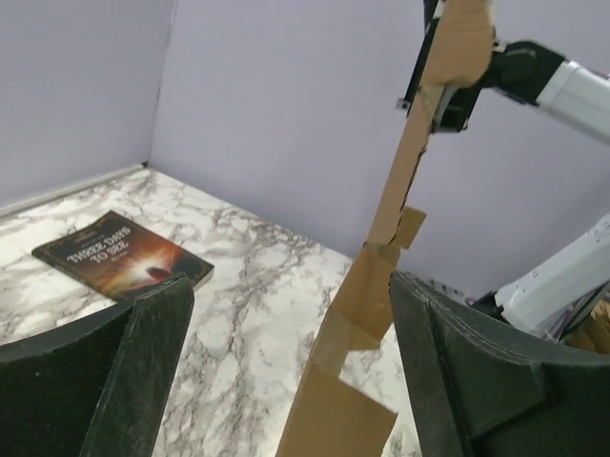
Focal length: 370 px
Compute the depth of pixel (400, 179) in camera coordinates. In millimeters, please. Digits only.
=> 193
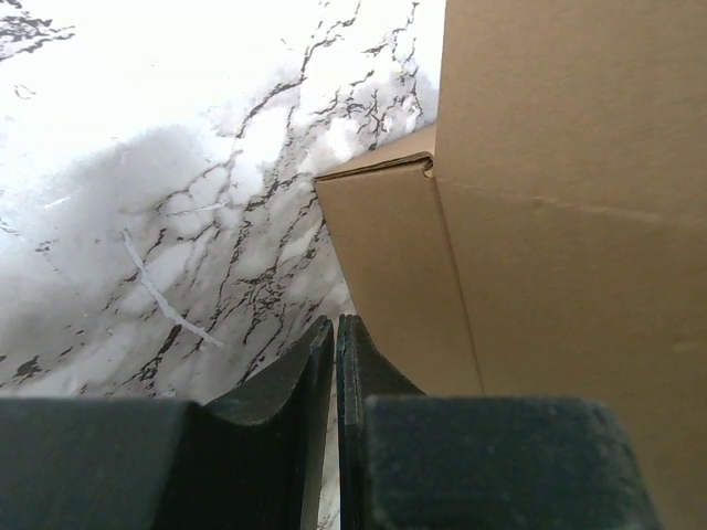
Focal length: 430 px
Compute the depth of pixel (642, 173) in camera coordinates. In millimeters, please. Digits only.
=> 81
